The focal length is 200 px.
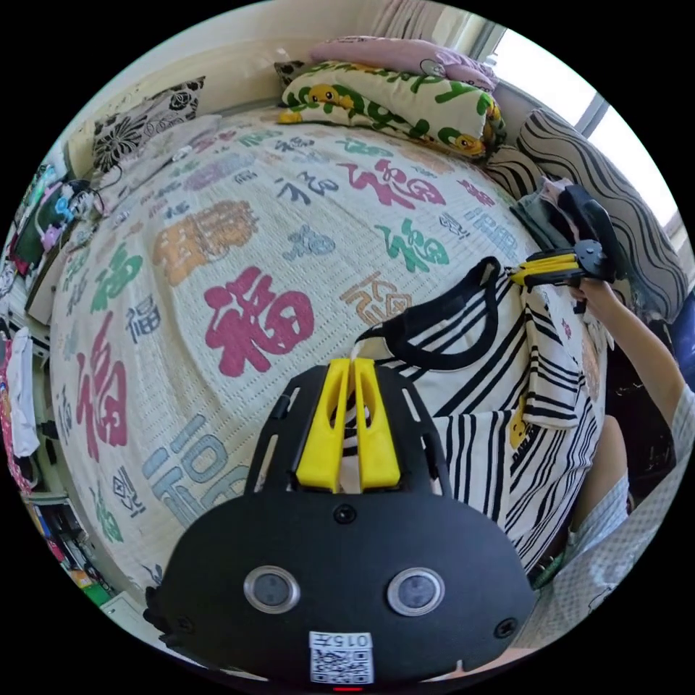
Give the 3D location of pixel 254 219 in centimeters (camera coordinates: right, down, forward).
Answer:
(-15.9, -22.7, 27.6)

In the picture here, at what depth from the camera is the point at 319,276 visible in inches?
10.25

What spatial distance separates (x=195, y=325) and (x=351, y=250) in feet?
0.779

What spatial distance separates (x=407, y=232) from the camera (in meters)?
0.304

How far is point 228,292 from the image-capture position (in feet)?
0.762

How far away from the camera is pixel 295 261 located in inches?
10.32

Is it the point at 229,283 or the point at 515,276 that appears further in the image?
the point at 515,276

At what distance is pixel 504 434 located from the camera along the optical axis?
23.5cm

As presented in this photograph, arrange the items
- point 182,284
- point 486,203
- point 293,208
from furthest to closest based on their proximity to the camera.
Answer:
point 486,203 > point 293,208 > point 182,284

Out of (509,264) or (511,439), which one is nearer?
(511,439)

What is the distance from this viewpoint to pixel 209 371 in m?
0.203

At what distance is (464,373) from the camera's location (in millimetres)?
249

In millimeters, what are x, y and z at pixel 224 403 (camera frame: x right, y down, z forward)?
(-138, 54, 198)

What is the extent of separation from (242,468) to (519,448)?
1.269ft

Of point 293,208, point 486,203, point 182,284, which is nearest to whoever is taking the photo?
point 182,284

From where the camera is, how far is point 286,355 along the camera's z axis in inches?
8.93

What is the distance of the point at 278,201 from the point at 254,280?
0.184 meters

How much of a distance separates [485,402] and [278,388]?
0.272 meters

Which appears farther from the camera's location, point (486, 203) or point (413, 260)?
point (486, 203)

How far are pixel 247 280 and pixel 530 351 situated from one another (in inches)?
18.34

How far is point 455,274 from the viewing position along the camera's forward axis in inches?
11.57

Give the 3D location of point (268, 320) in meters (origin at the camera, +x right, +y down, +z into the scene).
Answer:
(-0.098, -0.042, 0.234)

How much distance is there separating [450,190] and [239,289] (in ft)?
1.903
